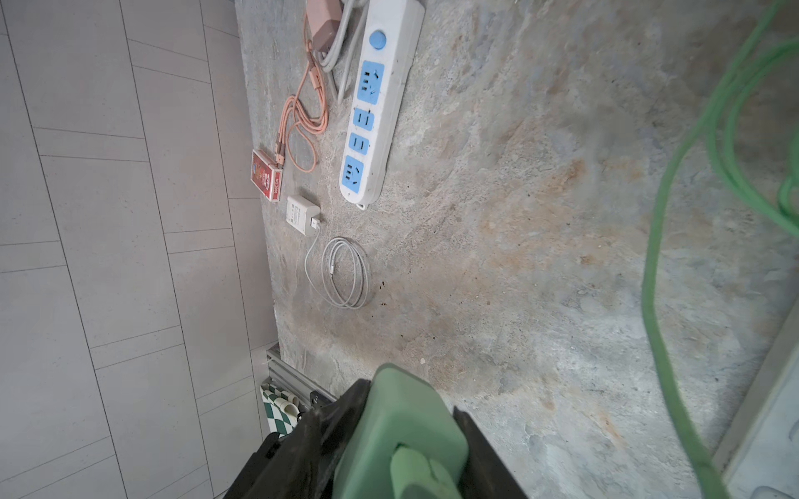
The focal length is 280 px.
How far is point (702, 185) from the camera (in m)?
0.169
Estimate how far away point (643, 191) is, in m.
0.188
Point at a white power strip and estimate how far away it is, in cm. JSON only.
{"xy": [395, 18], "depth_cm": 26.9}
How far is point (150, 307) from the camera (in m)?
0.552
